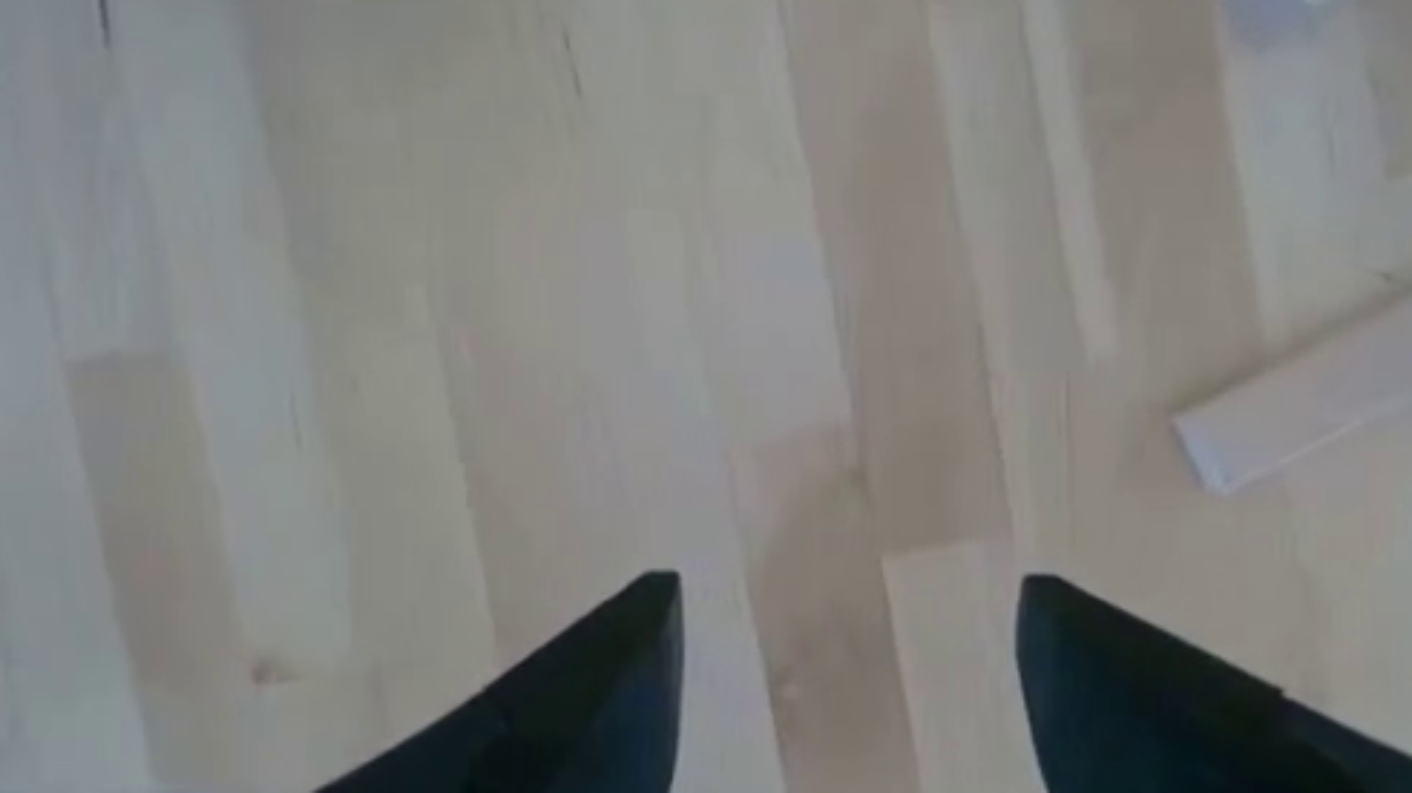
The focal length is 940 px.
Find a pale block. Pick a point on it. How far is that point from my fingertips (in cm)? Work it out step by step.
Where the fingertips would meet: pixel (854, 636), depth ≈ 10.9 cm
Pale block: pixel (1370, 369), depth ≈ 31.3 cm
Ahead = object depth − fingertip depth = 31.3 − 10.9 = 20.4 cm
Right of the fingertips ≈ 19.4 cm
Down from the fingertips ≈ -5.5 cm
Total distance = √(ahead² + right² + down²) = √(20.4² + 19.4² + (-5.5)²) = 28.7 cm
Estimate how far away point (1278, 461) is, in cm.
31.7
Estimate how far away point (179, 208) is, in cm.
33.7
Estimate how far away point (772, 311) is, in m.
0.327
